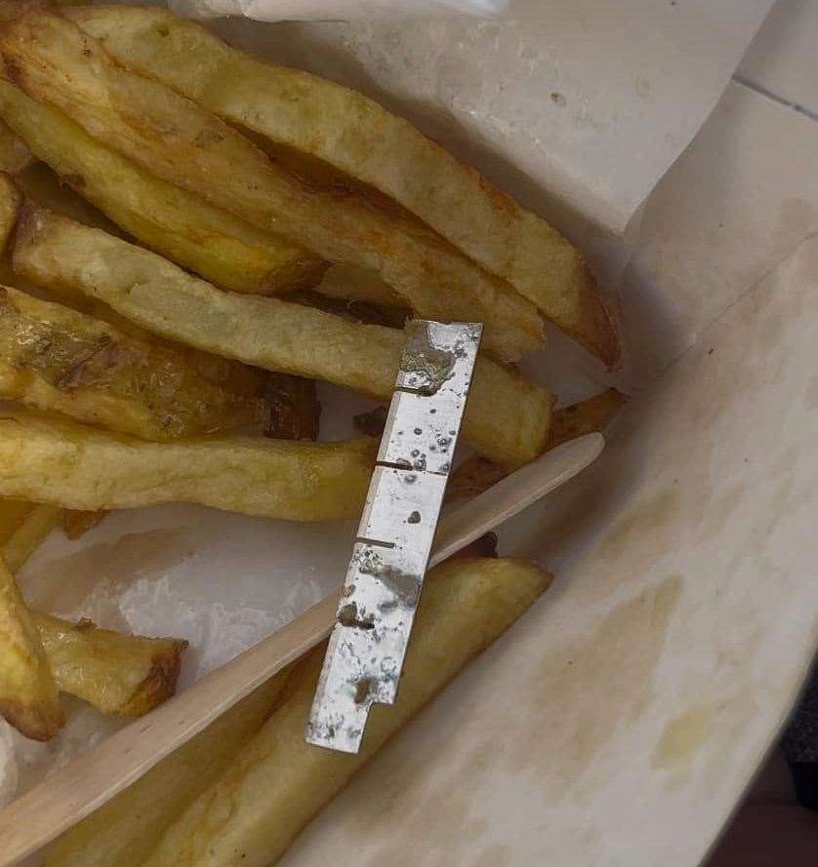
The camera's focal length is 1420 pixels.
<question>Looking at this photo, what's the depth of the razor-like metal object at 396,533? Use a full sentence.</question>
<answer>The camera is separated from the razor-like metal object at 396,533 by 189 mm.</answer>
<question>Tell me which of the point at 579,675 and the point at 196,650 sits nearer to the lens. Use a full sentence.</question>
<answer>Comparing the point at 579,675 and the point at 196,650, the smaller distance from the camera belongs to the point at 579,675.</answer>
<question>Find the distance between the golden brown fry at 267,331 and the razor-like metal object at 396,533. Reply in plain English.</question>
<answer>Straight-line distance, the golden brown fry at 267,331 to the razor-like metal object at 396,533: 32 mm.</answer>
<question>what depth is the point at 613,679 at
Use a full sentence.</question>
<answer>From the lens, the point at 613,679 is about 180 mm away.</answer>
